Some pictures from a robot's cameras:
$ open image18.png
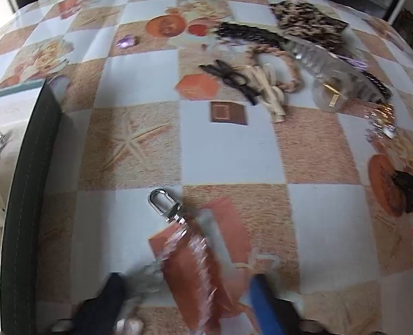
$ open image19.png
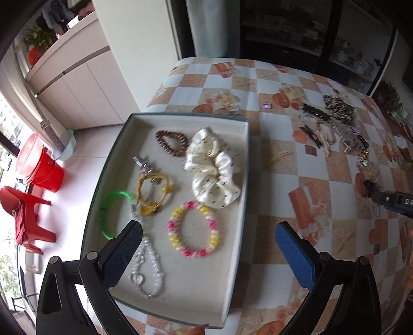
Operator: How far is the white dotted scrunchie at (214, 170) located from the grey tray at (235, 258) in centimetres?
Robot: 11.3 cm
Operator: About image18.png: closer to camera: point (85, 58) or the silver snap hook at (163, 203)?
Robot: the silver snap hook at (163, 203)
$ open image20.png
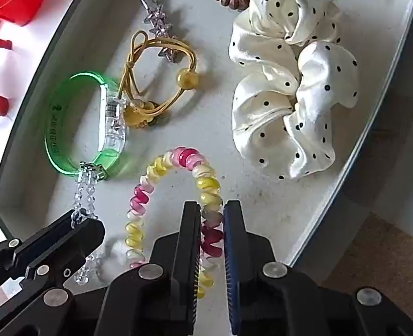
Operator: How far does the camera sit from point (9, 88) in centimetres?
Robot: 118.0 cm
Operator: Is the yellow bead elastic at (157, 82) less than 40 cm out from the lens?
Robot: yes
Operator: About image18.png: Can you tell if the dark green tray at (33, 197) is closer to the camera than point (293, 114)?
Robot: yes
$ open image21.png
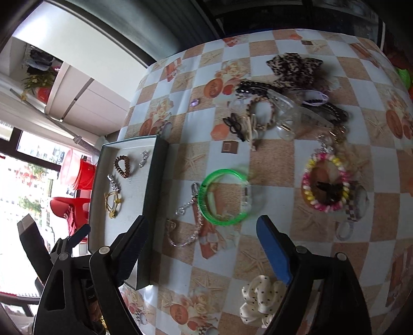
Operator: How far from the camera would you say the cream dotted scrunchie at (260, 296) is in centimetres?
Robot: 12.7 cm
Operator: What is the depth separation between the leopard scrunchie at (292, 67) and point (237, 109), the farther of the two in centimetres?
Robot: 7.4 cm
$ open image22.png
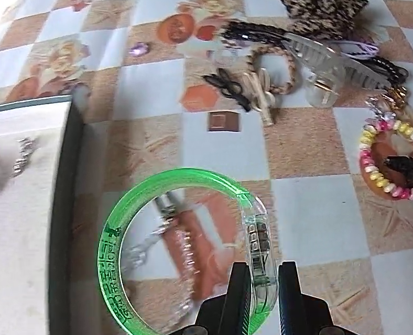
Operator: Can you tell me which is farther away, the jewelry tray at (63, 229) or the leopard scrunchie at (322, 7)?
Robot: the leopard scrunchie
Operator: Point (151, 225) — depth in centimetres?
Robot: 22.4 cm
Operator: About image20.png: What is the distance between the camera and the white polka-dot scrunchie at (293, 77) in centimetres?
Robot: 14.4 cm
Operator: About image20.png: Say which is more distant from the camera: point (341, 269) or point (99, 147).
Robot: point (99, 147)
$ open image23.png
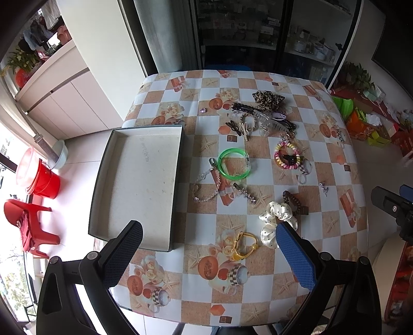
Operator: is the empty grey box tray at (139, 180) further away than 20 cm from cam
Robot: yes
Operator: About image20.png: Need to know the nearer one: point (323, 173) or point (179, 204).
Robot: point (323, 173)
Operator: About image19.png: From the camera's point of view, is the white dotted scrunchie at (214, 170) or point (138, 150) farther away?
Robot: point (138, 150)
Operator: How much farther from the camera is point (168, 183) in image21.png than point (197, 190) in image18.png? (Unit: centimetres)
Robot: 13.4 cm
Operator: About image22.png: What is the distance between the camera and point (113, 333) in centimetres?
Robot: 19.0 cm
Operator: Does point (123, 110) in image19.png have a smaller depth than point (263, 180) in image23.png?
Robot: no
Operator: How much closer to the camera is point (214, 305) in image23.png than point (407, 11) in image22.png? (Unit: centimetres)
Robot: 8.3 cm
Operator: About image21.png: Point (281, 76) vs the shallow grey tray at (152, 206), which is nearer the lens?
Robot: point (281, 76)
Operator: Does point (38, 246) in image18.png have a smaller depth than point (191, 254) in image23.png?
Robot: yes
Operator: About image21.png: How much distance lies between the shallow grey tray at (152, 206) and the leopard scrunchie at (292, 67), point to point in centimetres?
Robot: 32.2 cm
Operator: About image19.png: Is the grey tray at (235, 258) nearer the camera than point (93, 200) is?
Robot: yes
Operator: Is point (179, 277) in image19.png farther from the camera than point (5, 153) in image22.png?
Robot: no
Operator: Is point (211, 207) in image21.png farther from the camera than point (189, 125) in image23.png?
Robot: no
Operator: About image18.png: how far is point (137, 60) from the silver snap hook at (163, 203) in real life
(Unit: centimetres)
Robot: 13.2 cm
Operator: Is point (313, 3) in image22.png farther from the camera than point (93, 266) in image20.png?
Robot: yes
